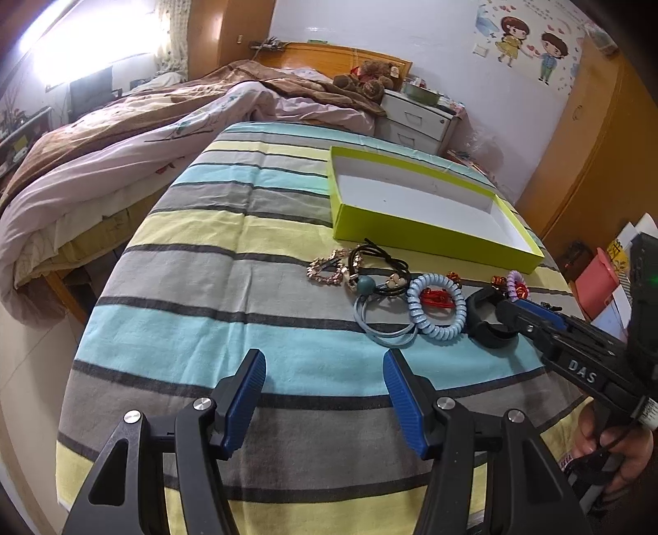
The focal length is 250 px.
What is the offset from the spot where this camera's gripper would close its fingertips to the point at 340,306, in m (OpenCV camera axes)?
(0.010, -0.022, 0.039)

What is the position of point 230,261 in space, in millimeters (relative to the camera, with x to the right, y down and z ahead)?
(-69, -19, 172)

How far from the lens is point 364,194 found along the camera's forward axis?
273mm

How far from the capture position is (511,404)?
138 millimetres

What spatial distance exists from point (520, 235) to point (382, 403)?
32.1cm

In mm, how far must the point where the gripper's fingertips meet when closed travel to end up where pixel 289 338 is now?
27

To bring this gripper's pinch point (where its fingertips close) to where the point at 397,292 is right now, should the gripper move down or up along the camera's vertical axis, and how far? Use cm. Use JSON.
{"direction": "up", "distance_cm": 3.2}

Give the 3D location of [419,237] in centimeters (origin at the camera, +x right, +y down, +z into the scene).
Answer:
(8.3, -4.5, 21.1)

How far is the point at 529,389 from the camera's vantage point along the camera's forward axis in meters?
0.147

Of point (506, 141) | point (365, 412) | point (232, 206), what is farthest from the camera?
point (506, 141)

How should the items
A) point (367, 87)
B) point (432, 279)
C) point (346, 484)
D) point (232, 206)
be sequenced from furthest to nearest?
1. point (367, 87)
2. point (232, 206)
3. point (432, 279)
4. point (346, 484)

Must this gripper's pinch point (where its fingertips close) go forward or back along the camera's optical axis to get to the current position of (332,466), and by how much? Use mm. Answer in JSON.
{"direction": "back", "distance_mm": 27}

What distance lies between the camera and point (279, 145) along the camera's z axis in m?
0.336

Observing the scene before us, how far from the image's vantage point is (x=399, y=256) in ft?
0.710

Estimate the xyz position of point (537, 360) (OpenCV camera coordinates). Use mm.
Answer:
(199, 68, 169)

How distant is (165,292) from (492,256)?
301mm

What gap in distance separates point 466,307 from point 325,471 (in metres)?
0.156

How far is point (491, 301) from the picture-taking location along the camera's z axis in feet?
0.671

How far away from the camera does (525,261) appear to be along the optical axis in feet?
0.783

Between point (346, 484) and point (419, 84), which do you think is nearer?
point (346, 484)

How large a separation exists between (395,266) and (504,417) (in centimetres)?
15.5

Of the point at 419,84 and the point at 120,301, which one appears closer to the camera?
the point at 120,301

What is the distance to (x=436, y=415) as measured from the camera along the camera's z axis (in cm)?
7.2

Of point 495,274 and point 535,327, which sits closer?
point 535,327

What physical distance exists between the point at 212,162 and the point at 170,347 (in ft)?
0.796

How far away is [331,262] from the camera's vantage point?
19.0 cm

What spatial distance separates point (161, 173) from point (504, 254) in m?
0.725
